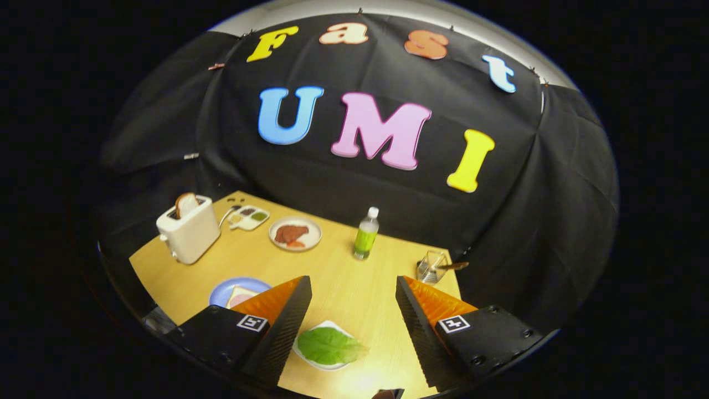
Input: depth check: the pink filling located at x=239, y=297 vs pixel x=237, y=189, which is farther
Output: Pixel x=237, y=189 is deeper.
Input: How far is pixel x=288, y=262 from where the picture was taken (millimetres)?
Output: 527 millimetres or so.
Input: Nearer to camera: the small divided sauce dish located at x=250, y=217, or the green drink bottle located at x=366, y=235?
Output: That would be the green drink bottle.
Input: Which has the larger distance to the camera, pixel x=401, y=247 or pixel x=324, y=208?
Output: Pixel x=324, y=208 is more distant.
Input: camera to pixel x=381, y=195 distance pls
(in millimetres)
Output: The depth is 779 millimetres.
